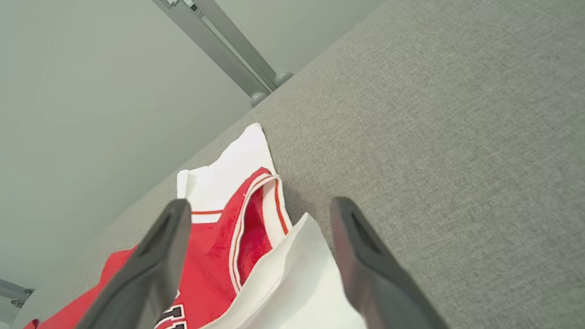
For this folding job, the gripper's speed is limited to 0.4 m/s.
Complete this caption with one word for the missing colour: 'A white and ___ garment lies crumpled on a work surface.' Red
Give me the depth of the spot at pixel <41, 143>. 70.0 cm.
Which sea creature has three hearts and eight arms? The octopus
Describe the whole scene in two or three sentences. A crumpled red and white garment lies on a grey, felt-like surface, with two dark, blurry gripper fingers reaching in from the bottom of the view. Beyond the surface's edge is a plain pale grey area with a metal bar near the top.
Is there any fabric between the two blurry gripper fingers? Yes, there is.
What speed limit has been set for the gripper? The gripper's speed limit is 0.4 m/s.
